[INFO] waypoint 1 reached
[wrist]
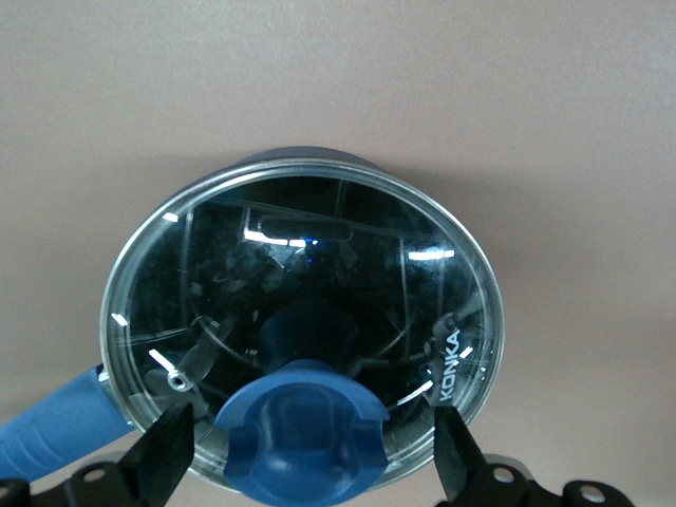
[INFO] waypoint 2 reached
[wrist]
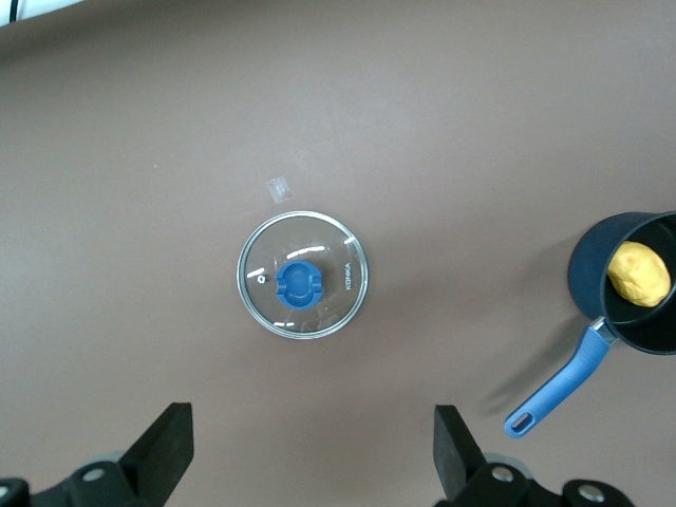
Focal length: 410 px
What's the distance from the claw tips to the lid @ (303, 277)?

33.5 centimetres

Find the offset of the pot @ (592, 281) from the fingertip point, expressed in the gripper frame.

31.0 centimetres right, 0.6 centimetres up, 32.6 centimetres forward

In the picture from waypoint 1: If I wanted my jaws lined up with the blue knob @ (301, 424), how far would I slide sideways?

0.3 centimetres left

